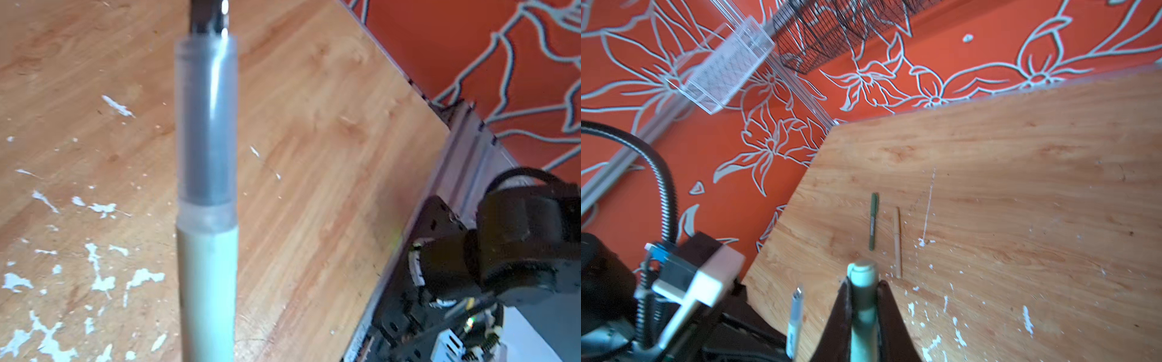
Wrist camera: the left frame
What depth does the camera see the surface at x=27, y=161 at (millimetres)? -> Roughly 257 mm from the viewpoint.
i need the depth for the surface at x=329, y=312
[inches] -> Maybe 14.8 in.
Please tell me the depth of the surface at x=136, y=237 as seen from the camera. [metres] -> 0.287 m, roughly.
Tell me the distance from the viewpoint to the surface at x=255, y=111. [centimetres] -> Estimated at 41.3 cm.
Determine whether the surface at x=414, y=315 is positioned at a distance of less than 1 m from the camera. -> Yes
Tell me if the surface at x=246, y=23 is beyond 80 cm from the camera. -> No
